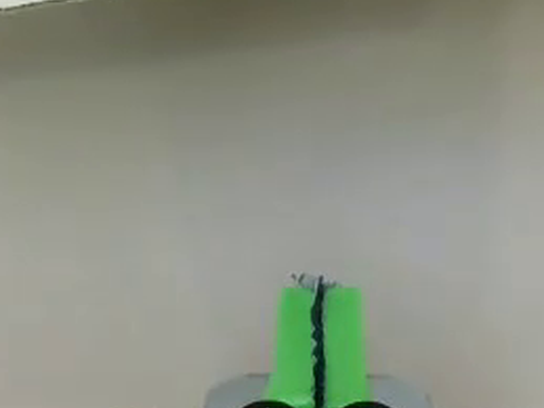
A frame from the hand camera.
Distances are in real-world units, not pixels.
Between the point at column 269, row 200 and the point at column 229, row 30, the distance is 2.8 inches.
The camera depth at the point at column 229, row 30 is 12.0 inches.
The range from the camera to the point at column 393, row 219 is 11.6 inches.
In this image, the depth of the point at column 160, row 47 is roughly 12.1 inches.
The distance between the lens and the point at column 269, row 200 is 11.8 inches.
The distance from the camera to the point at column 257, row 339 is 11.6 inches.
